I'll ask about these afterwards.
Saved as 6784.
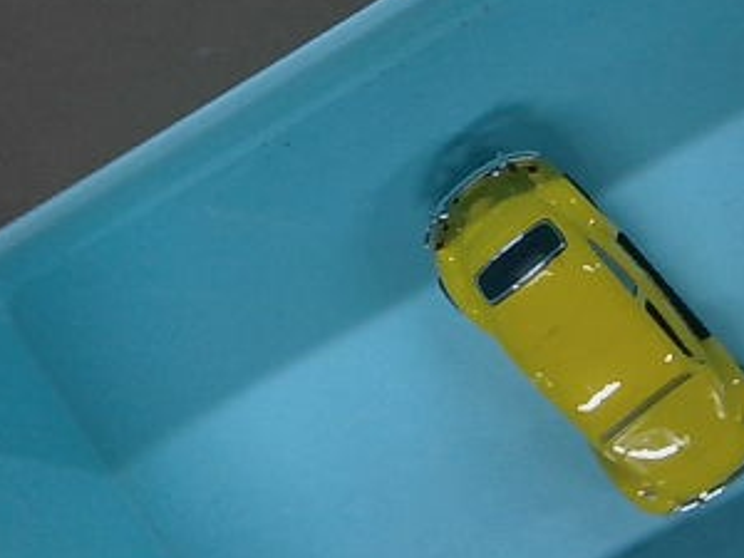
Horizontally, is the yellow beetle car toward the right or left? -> right
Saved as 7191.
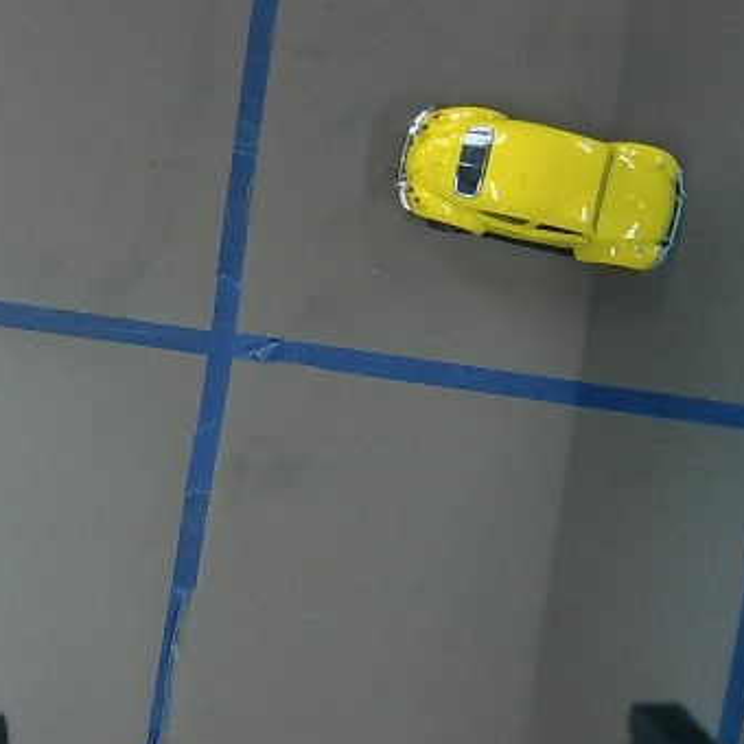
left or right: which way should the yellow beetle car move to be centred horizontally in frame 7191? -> left
